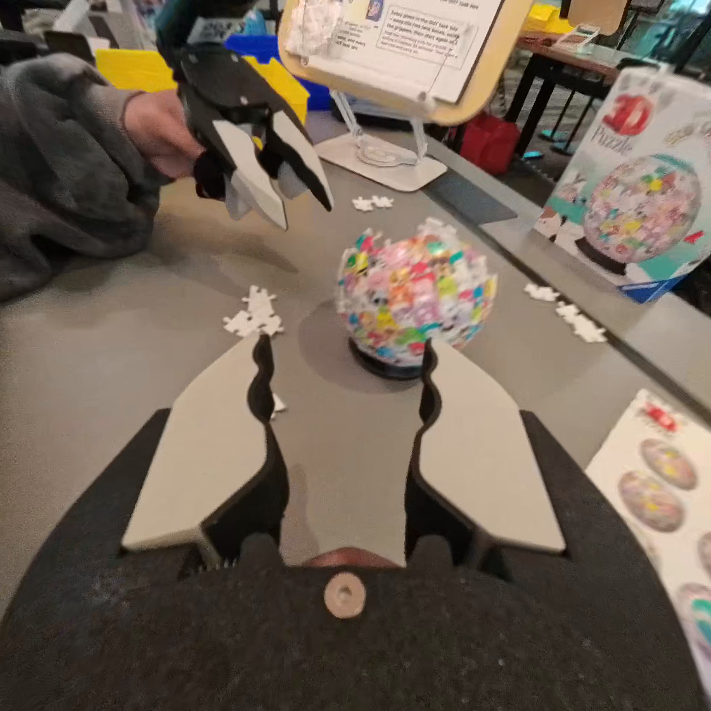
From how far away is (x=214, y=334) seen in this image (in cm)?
31.8

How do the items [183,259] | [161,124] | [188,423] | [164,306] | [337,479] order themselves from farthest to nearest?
[183,259]
[164,306]
[161,124]
[337,479]
[188,423]

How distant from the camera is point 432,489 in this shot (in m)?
0.068

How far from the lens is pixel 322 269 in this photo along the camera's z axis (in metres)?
0.405

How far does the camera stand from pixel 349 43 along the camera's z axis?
486mm

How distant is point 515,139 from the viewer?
2.354 metres

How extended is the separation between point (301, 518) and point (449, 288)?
0.186m

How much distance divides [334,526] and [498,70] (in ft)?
1.812

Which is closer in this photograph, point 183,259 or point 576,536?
point 576,536

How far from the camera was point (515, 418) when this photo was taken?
0.088 meters

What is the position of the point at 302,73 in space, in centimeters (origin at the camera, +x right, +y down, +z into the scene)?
(-8.3, -43.2, 52.4)

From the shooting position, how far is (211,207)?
46.4 centimetres

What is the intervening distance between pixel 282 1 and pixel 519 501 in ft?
6.459

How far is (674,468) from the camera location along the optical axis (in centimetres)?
28.7

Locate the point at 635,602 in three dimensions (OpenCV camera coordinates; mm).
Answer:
(44, 39, 52)

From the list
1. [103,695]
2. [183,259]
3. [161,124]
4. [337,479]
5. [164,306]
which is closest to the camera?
[103,695]

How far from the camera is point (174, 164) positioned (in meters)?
0.330

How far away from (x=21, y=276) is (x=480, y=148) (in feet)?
8.624

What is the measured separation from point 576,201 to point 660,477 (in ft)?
1.224

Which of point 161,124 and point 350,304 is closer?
point 350,304

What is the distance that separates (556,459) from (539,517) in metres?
0.018

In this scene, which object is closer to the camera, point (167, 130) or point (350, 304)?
point (350, 304)

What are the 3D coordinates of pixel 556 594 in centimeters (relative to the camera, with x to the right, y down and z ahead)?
(3.2, 3.8, 5.3)
